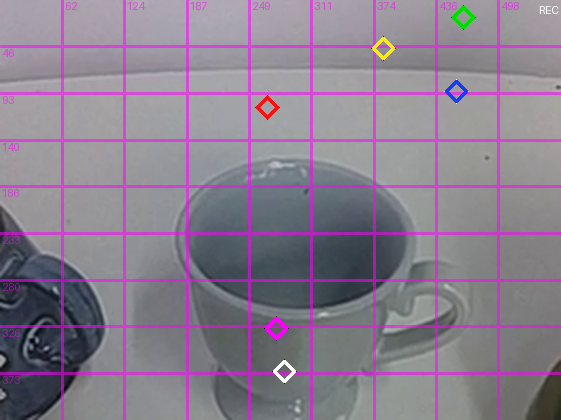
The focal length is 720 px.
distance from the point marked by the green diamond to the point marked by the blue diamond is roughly 7.0 centimetres
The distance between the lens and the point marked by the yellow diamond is 57.5 centimetres.
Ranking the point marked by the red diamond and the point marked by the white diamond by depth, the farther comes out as the point marked by the red diamond.
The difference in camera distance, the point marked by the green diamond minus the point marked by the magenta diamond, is 32.5 centimetres.
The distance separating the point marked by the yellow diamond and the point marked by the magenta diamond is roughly 39.0 centimetres.
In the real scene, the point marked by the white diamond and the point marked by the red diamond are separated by 28.4 centimetres, point to point.
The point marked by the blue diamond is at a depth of 53.7 centimetres.
